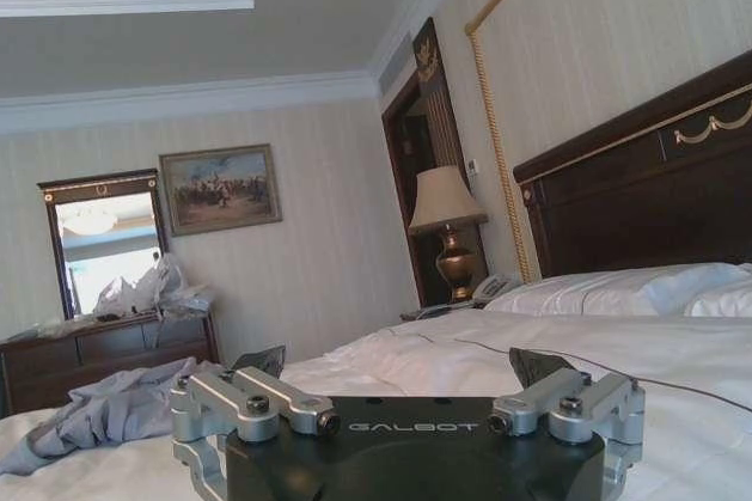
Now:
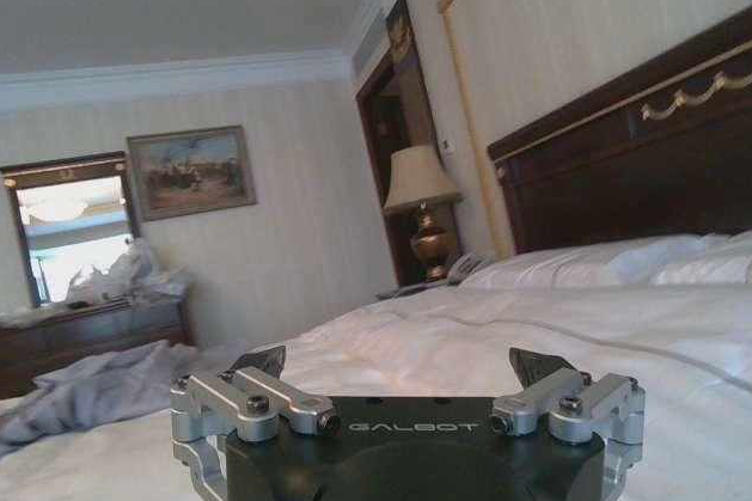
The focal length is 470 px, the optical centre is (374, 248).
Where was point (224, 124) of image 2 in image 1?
[252, 143]
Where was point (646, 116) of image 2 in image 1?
[679, 140]
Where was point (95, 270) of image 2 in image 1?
[124, 284]
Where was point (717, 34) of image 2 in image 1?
out of view
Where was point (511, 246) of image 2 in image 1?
[537, 269]
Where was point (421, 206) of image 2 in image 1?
[446, 226]
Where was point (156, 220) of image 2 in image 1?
[184, 235]
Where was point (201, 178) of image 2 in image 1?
[229, 195]
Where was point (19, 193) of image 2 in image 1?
[57, 207]
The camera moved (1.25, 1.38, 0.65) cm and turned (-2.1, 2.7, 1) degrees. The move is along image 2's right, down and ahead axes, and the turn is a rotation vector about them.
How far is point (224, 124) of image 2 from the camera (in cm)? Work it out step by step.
In image 1: (252, 143)
Lens distortion: small
Without the rotation = (252, 143) rotated by (2.1, -2.7, -1) degrees = (225, 126)
Shift in y = 126 − 124 = 2 px, too small to triangulate
Depth ≈ 354.2 cm
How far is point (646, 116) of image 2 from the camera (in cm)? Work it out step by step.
In image 1: (679, 140)
Lens distortion: small
Without the rotation = (679, 140) rotated by (2.1, -2.7, -1) degrees = (649, 120)
Shift in y = 120 − 116 = 4 px, too small to triangulate
Depth ≈ 139.1 cm
